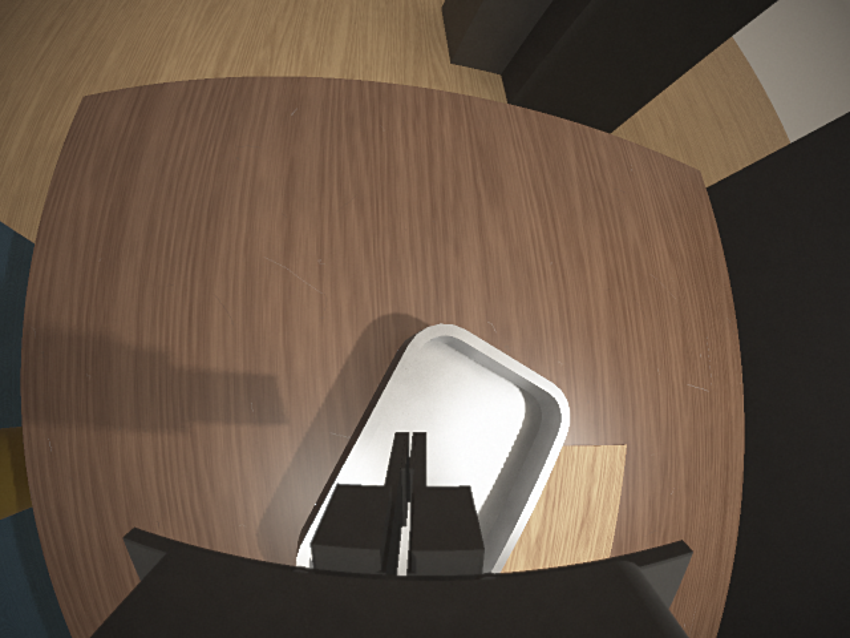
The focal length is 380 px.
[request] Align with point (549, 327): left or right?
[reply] right
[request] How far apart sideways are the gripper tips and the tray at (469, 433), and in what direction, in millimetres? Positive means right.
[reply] 31
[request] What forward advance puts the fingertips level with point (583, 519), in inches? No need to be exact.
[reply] 3
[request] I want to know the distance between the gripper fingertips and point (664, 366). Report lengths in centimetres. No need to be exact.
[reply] 25
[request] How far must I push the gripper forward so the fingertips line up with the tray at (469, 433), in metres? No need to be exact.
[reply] 0.07
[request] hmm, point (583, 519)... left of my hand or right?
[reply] right
